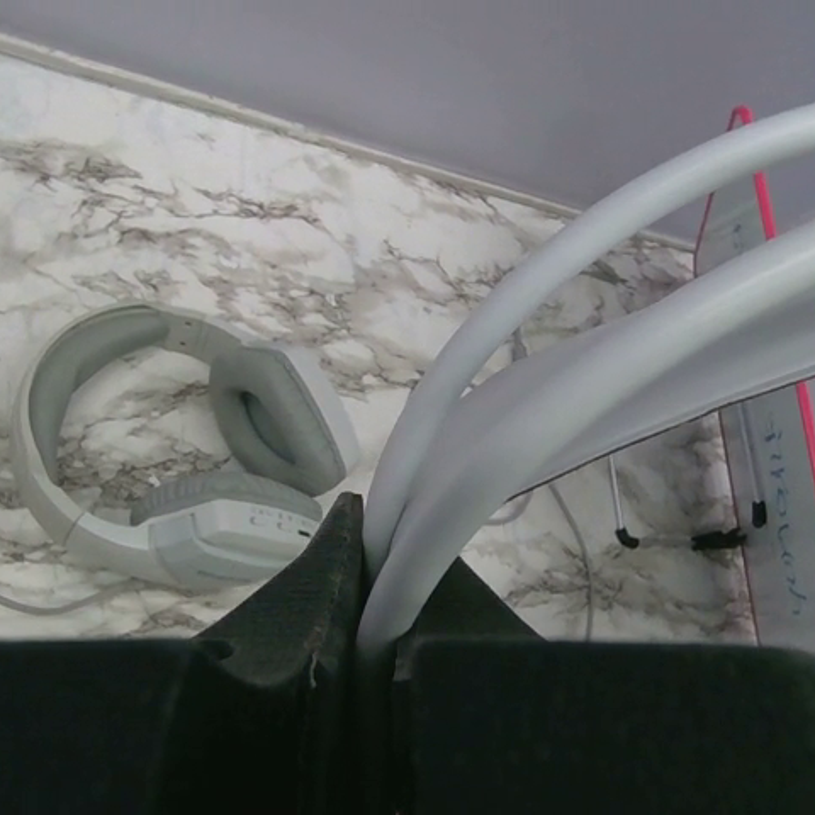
foreground pick, the ear cup @ [182, 493] vs the pink-framed whiteboard @ [802, 607]:
ear cup
the white headset @ [216, 530] width estimate (meters):
0.18
point-to-point distance the white headset @ [216, 530]–the ear cup @ [182, 493] (meters):
0.03
